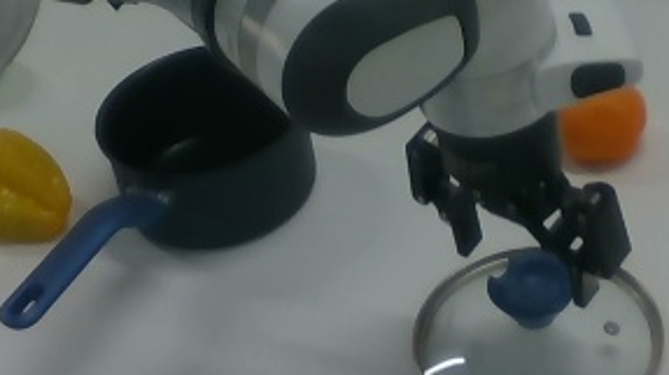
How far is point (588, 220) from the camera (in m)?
0.836
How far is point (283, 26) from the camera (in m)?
0.699
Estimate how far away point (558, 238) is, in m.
0.871
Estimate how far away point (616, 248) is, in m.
0.870
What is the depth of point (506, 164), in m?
0.825
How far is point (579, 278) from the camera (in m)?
0.888
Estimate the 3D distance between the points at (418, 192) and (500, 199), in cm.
7.4
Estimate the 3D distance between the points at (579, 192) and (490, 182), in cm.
5.7
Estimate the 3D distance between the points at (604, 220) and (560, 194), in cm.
3.0
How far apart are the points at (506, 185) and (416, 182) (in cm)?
11.1
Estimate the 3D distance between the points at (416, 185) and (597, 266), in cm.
13.7
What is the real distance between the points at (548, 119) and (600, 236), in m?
0.081
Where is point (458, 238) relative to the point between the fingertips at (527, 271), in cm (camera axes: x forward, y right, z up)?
0.8, -4.6, 2.1
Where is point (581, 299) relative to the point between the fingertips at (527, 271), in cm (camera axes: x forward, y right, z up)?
-4.1, 2.9, -1.1
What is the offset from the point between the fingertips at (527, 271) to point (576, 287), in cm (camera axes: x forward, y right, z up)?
-4.7, 2.5, -0.2
